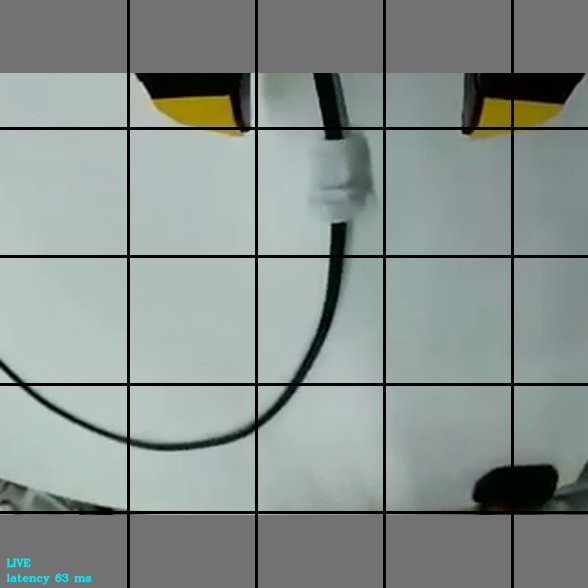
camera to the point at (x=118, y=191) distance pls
approx. 0.173 m
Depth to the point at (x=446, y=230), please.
approx. 0.162 m
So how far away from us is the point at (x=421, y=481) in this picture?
approx. 0.320 m
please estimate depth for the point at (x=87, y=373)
approx. 0.274 m
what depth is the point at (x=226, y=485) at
approx. 0.370 m
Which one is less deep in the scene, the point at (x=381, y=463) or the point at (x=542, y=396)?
the point at (x=542, y=396)
